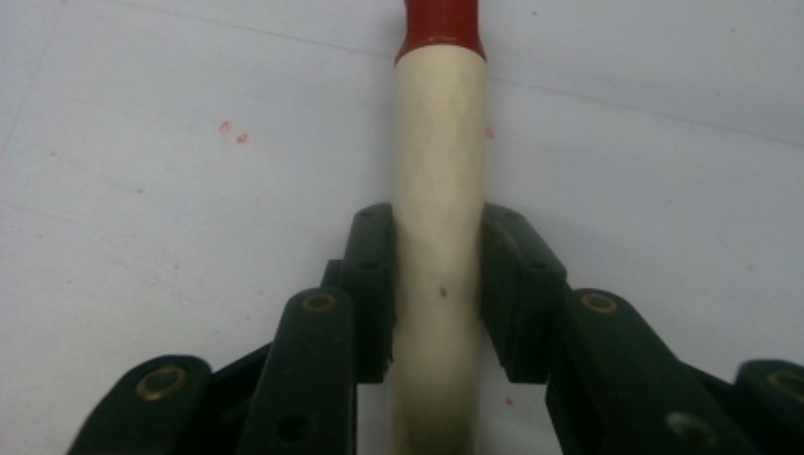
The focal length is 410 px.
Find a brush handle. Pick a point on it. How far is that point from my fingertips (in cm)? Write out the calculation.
Where the fingertips would meet: pixel (433, 251), depth ≈ 11.2 cm
Brush handle: pixel (437, 190), depth ≈ 8.8 cm
Ahead = object depth - fingertip depth = 8.8 - 11.2 = -2.4 cm
Right of the fingertips ≈ -0.1 cm
Down from the fingertips ≈ -1.4 cm
Distance = √(ahead² + right² + down²) = √((-2.4)² + (-0.1)² + (-1.4)²) = 2.8 cm
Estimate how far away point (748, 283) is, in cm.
11.4
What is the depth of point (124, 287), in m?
0.113
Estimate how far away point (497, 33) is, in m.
0.127
